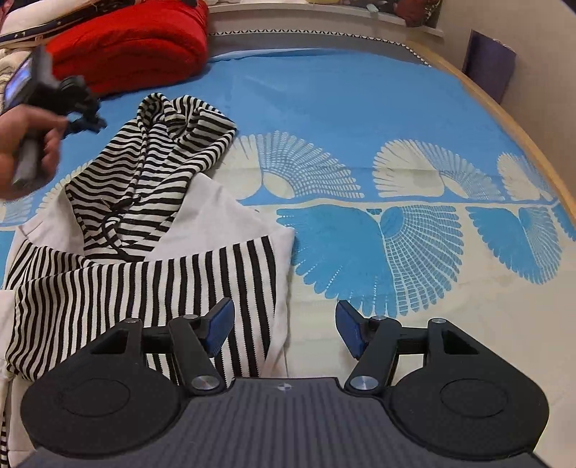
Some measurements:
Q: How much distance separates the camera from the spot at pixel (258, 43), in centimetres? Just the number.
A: 72
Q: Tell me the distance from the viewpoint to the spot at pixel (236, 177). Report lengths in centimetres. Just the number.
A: 37
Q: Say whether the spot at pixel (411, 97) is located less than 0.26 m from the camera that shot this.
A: No.
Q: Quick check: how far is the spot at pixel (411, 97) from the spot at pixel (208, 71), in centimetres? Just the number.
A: 52
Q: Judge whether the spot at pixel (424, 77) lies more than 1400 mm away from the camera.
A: No.
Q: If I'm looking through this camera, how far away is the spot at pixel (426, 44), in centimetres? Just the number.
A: 82
